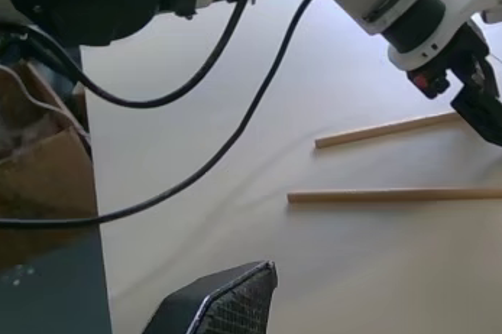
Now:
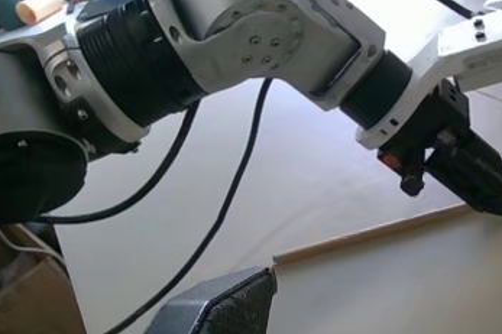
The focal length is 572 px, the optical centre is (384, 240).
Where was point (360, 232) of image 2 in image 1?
[374, 191]
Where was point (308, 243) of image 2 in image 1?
[323, 189]
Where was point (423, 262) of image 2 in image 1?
[425, 235]
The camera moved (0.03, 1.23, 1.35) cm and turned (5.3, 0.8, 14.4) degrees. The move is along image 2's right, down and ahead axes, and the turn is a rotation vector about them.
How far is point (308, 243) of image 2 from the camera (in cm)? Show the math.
Same point in image 1: (323, 189)
Lens distortion: small
Corrected for the turn = (323, 189) rotated by (-5.3, -0.8, -14.4) degrees = (311, 259)
Disparity in y = 259 - 243 = 16 px
Pixels from centre = 259 - 240 = 19 px
Depth = (focal length · move down - pixels from centre · move ahead) / disparity = (572 · 1.23 - 19 · 1.35) / 16 = (703.56 - 25.65) / 16 = 677.91 / 16 = 42.4 cm
